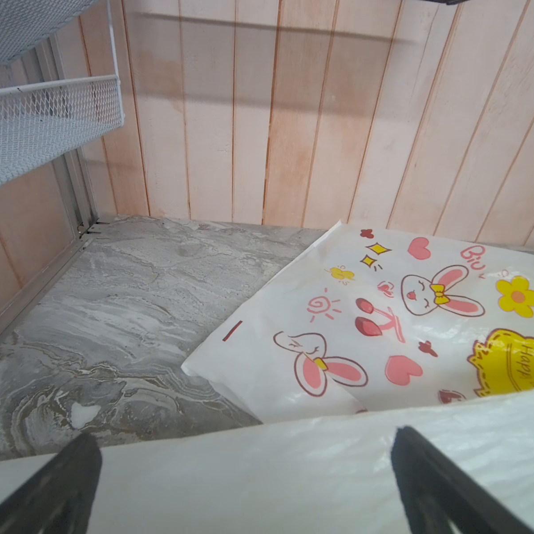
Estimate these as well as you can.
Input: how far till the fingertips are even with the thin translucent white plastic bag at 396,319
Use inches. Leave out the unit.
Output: 6.7
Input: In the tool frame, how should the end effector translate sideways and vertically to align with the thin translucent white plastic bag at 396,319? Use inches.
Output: 5.5 to the right, then 3.0 down
